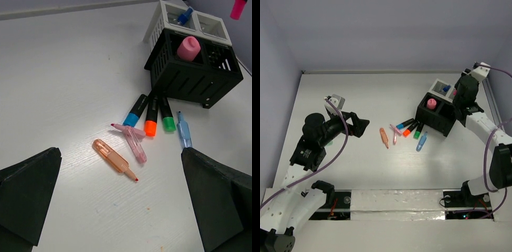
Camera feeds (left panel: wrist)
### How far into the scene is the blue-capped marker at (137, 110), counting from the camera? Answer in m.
approximately 0.482 m

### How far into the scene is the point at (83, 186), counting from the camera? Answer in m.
approximately 0.379 m

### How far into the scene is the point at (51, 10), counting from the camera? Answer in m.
approximately 0.579 m

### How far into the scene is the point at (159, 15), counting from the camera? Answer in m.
approximately 0.534 m

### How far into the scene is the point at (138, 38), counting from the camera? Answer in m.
approximately 0.622 m

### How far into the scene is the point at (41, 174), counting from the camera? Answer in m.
approximately 0.121 m

